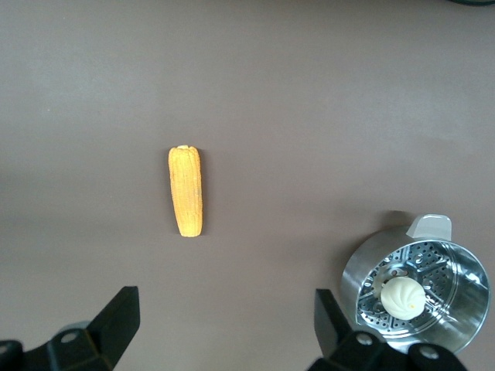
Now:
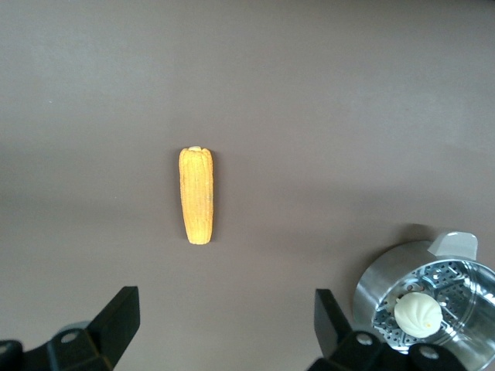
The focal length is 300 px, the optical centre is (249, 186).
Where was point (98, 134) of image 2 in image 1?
[93, 138]
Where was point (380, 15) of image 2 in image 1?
[347, 18]
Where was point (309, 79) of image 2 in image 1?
[286, 79]
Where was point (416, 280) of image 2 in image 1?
[400, 265]
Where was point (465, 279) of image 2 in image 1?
[447, 262]
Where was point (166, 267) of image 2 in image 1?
[161, 261]
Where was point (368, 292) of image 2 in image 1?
[352, 277]
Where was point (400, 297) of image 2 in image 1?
[385, 282]
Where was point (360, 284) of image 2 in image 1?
[345, 272]
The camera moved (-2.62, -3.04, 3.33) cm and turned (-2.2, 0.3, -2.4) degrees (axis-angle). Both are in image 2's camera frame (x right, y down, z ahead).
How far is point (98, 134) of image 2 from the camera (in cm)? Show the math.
Same point in image 1: (93, 138)
Lens distortion: small
With the camera's turn undone = (93, 138) rotated by (2.2, -0.3, 2.4) degrees = (92, 119)
Disparity in y = 119 - 134 = -15 px
Pixels from centre = 119 - 186 = -67 px
Depth = (focal length * move down - pixels from centre * move ahead) / disparity = (300 * (-3.04) - (-67) * 3.33) / (-15) = (-912 - (-223.11)) / (-15) = -688.89 / (-15) = 45.9 cm
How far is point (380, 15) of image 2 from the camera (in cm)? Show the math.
Same point in image 1: (347, 18)
Lens distortion: small
With the camera's turn undone = (347, 18) rotated by (2.2, -0.3, 2.4) degrees = (355, 7)
Disparity in x = 355 - 380 = -25 px
Pixels from centre = 355 - 249 = 106 px
Depth = (focal length * move right - pixels from centre * move ahead) / disparity = (300 * (-2.62) - 106 * 3.33) / (-25) = (-786 - 352.98) / (-25) = -1138.98 / (-25) = 45.6 cm
